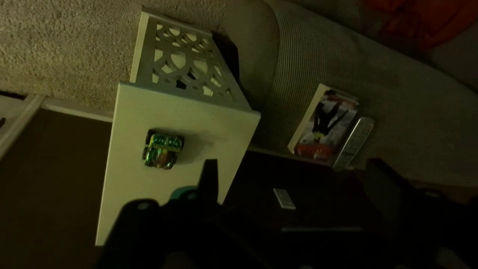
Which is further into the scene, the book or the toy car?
The book is deeper.
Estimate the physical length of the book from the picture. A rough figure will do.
I'd guess 17 cm.
